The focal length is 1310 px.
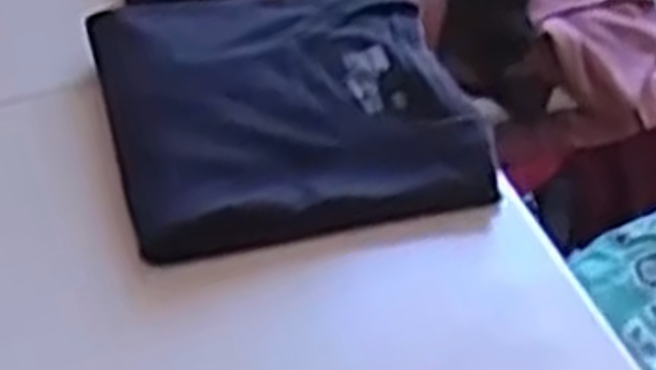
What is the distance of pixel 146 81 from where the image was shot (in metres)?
0.84

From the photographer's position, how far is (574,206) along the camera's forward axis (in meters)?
1.34

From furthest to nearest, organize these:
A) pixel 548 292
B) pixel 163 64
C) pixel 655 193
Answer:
1. pixel 655 193
2. pixel 163 64
3. pixel 548 292

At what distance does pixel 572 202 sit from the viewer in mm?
1338

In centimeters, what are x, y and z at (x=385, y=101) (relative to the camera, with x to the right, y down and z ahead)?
(3.7, -5.3, 84.2)

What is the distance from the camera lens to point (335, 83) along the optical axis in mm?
846

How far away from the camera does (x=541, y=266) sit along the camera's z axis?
2.543 feet

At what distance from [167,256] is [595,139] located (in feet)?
2.16

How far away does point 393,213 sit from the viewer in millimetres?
803

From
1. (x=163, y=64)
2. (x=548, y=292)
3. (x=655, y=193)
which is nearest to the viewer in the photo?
(x=548, y=292)

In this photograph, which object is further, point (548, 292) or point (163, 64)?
point (163, 64)

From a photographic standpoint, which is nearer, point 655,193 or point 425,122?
point 425,122

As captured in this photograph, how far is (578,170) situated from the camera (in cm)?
132.0

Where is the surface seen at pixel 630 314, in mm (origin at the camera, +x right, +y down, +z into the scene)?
(233, 100, 996)

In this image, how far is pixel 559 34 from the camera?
4.217 feet

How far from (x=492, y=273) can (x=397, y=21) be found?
0.20 metres

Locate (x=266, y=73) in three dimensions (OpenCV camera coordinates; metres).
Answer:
(-0.039, -0.071, 0.848)

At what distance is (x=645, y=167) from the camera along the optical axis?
1.33m

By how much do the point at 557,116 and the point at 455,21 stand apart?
0.14 meters

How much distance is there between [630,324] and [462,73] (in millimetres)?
391

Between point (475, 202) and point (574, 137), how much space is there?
0.54 m

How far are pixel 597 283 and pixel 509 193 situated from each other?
25.0cm
